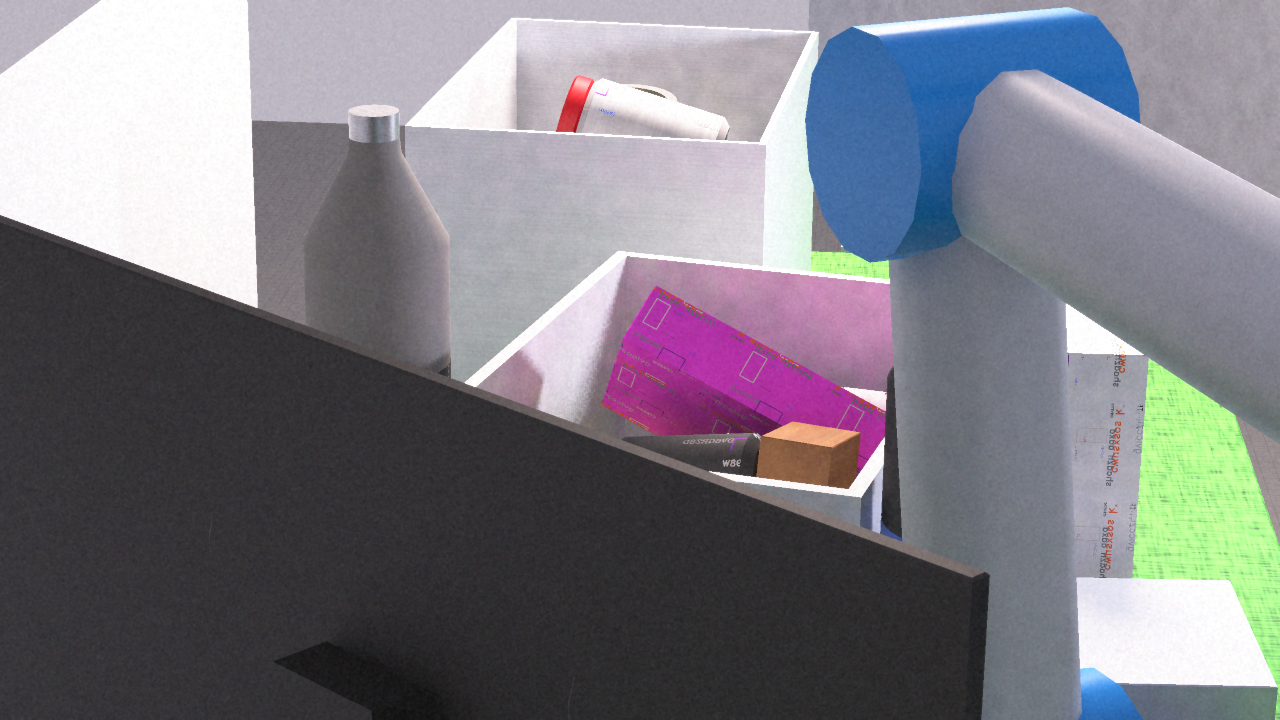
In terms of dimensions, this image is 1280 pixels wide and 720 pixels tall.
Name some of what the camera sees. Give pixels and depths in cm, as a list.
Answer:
- block (809,455): 153.8 cm

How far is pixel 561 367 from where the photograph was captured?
5.708 feet

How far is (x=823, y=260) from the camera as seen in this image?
2429mm

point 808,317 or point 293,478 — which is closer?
point 293,478

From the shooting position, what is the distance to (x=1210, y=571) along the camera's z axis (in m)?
1.784

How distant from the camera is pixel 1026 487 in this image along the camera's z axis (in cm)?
114.9

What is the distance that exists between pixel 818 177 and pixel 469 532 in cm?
30.9

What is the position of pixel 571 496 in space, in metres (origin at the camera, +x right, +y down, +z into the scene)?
(-0.022, 0.044, 0.891)

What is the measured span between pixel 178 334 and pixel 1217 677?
2.427 ft

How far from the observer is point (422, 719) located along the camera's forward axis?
970 mm

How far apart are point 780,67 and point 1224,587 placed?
30.55 inches

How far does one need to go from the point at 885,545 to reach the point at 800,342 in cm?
102.9

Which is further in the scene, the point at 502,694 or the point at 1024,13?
the point at 1024,13

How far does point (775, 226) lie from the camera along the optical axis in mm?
2035

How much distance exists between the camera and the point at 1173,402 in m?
2.089

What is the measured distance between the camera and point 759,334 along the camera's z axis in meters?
1.833

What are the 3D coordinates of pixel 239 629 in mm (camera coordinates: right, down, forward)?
(-152, 102, 1046)

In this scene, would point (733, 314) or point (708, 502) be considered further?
point (733, 314)
